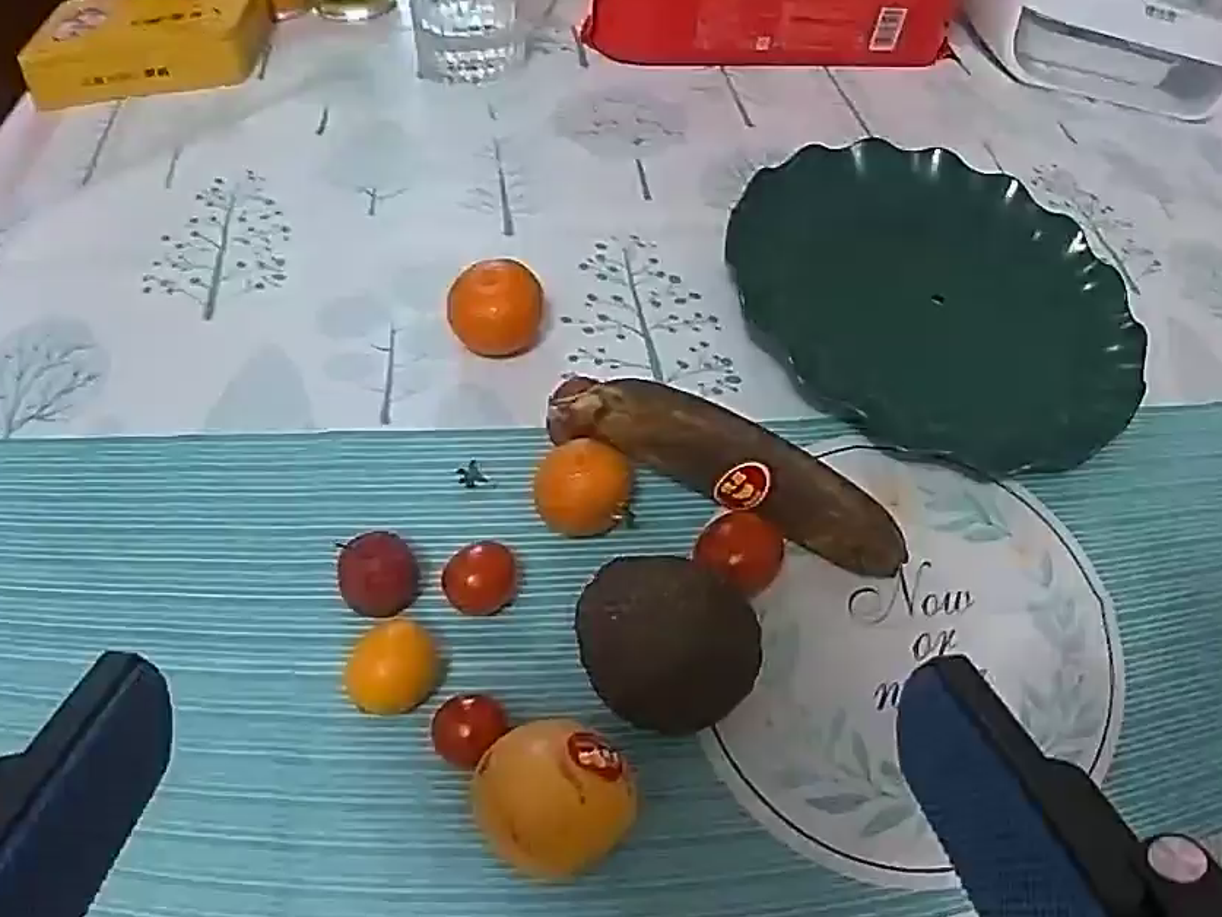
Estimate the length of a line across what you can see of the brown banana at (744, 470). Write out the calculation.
Real span ≈ 15.5 cm
Endpoints: (556, 388), (904, 541)
Span in pixels = sqrt((904 - 556)^2 + (541 - 388)^2) = 380 px
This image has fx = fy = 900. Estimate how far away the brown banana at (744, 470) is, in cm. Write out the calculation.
Depth = focal length * real span / span in pixels = 900 * 15.5 / 380 = 36.7 cm
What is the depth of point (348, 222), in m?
0.494
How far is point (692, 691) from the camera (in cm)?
28.4
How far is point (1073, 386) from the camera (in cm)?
39.9
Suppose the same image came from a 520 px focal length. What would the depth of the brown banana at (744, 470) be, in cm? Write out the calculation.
Depth = focal length * real span / span in pixels = 520 * 15.5 / 380 = 21.2 cm
